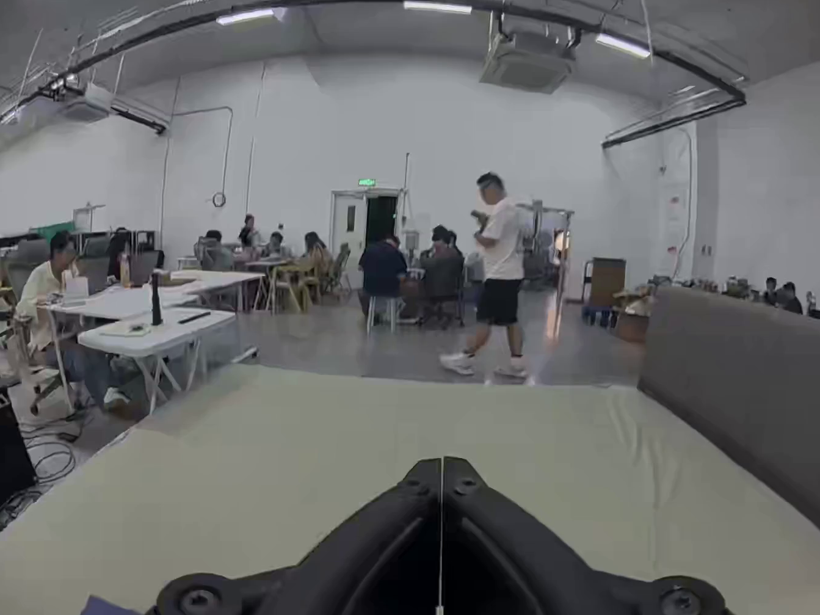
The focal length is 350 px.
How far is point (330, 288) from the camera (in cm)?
603.0
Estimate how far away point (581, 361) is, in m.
3.62
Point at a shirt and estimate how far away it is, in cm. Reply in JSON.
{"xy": [504, 256], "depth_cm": 277.5}
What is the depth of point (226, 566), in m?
0.46
